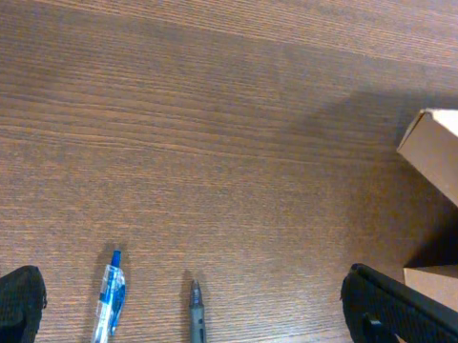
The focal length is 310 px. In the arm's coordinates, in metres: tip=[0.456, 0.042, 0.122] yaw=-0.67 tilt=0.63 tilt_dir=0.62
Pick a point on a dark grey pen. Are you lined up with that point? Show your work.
Dark grey pen: pixel (196, 305)
Spot straight below the gripper: (160, 246)
Offset right in the image ≈ 0.025 m
Offset up in the image ≈ -0.040 m
Image right, in the arm's axes = (cos(yaw), sin(yaw)) = (cos(-0.67), sin(-0.67)) = (0.784, -0.621)
Image up, in the arm's axes = (-sin(yaw), cos(yaw)) = (0.621, 0.784)
Move = offset right × image right + offset up × image up = 0.025 × (0.784, -0.621) + (-0.040) × (0.621, 0.784) = (-0.005, -0.047) m
Goal = tip + move = (0.456, 0.042) + (-0.005, -0.047) = (0.451, -0.005) m
Length of the move = √((-0.005)² + (-0.047)²) = 0.047 m
Lined up (within 0.02 m)? 0.047 ≥ 0.02, so no
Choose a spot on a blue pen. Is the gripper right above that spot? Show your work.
Blue pen: pixel (112, 301)
Spot straight below the gripper: (160, 246)
Offset right in the image ≈ -0.032 m
Offset up in the image ≈ -0.034 m
Image right, in the arm's axes = (cos(yaw), sin(yaw)) = (cos(-0.67), sin(-0.67)) = (0.784, -0.621)
Image up, in the arm's axes = (-sin(yaw), cos(yaw)) = (0.621, 0.784)
Move = offset right × image right + offset up × image up = -0.032 × (0.784, -0.621) + (-0.034) × (0.621, 0.784) = (-0.046, -0.007) m
Goal = tip + move = (0.456, 0.042) + (-0.046, -0.007) = (0.410, 0.035) m
Length of the move = √((-0.046)² + (-0.007)²) = 0.047 m
Lined up (within 0.02 m)? 0.047 ≥ 0.02, so no
